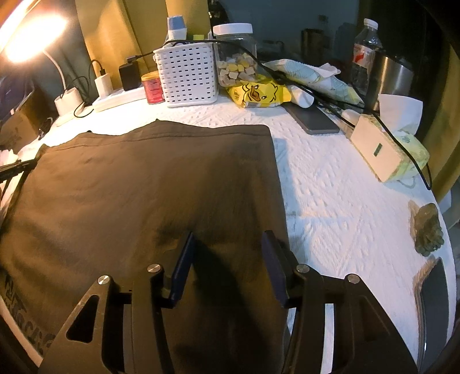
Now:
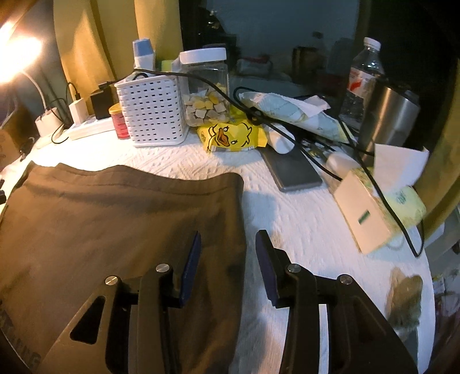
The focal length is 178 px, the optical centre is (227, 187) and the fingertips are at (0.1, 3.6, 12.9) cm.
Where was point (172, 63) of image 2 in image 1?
[208, 34]
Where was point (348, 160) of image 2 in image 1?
[358, 114]
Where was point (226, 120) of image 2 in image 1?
[256, 81]
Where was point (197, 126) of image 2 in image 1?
[230, 86]
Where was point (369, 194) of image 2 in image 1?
[379, 130]
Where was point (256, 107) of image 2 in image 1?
[281, 69]
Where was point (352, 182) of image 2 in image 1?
[363, 124]
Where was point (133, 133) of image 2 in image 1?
[169, 94]
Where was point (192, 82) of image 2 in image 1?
[227, 48]
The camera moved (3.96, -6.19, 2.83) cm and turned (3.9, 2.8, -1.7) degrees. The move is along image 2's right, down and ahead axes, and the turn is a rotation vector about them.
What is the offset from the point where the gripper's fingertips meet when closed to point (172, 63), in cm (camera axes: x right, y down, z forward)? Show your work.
In image 1: (208, 34)
Lens distortion: too large to triangulate
Depth ≈ 18.4 cm
Right of the camera ≈ -7.1 cm
Down from the camera ≈ -16.3 cm
Offset = (right, down, depth) − fingertips = (-7.1, -16.3, 18.4) − (0.1, 3.6, 12.9) = (-7.2, -19.9, 5.5) cm
Would the fingertips close on that exact spot? no
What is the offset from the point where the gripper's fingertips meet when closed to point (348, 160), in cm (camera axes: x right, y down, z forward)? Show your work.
In image 1: (358, 114)
Lens distortion: too large to triangulate
Depth ≈ 21.1 cm
Right of the camera ≈ 17.5 cm
Down from the camera ≈ -4.0 cm
Offset = (right, down, depth) − fingertips = (17.5, -4.0, 21.1) − (0.1, 3.6, 12.9) = (17.4, -7.6, 8.2) cm
Would the fingertips close on that exact spot? no
